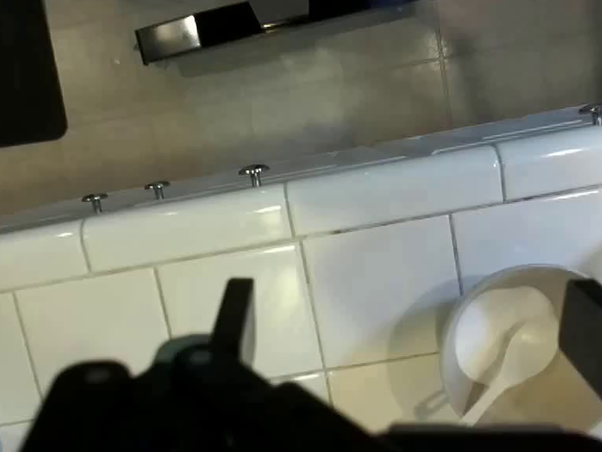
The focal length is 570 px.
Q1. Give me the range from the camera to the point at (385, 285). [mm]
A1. 432

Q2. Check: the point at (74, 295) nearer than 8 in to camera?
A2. no

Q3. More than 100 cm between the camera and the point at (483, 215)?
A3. no

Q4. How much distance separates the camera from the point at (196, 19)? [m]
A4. 1.228

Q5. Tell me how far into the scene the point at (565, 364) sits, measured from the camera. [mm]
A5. 406

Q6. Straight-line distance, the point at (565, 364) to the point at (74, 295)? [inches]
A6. 14.5

